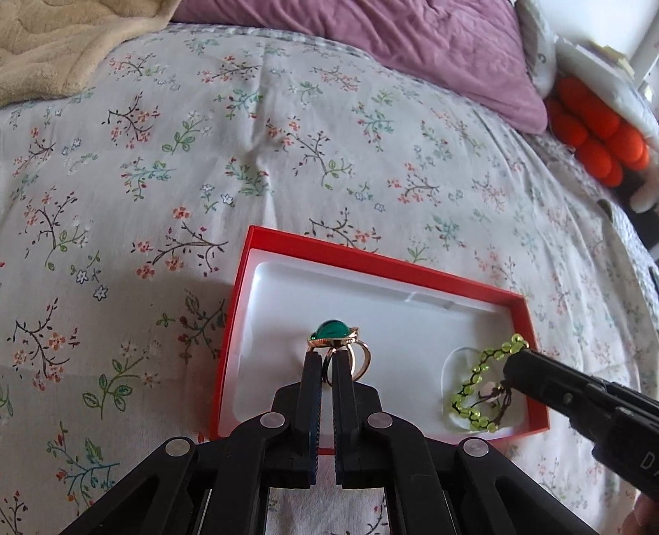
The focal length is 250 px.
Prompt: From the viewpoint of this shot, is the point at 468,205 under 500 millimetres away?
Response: Yes

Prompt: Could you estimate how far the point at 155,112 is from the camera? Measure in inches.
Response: Approximately 8.1 inches.

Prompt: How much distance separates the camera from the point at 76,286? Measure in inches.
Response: About 5.2 inches from the camera.

